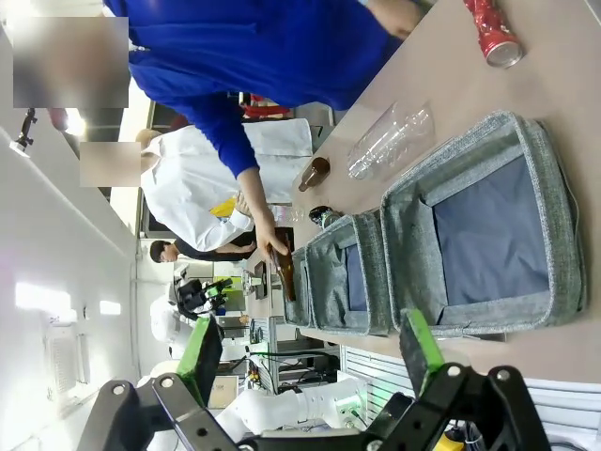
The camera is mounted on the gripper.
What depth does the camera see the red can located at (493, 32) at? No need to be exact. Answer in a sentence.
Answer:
It's roughly 12 inches from the lens.
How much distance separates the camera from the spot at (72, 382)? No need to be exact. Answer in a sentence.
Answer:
I'd estimate 95 inches.
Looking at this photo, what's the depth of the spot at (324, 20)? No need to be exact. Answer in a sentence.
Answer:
That's 23 inches.
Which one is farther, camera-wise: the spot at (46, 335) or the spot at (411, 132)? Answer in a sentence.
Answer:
The spot at (46, 335) is more distant.
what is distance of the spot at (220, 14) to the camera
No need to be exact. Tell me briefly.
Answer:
Depth: 20 inches.
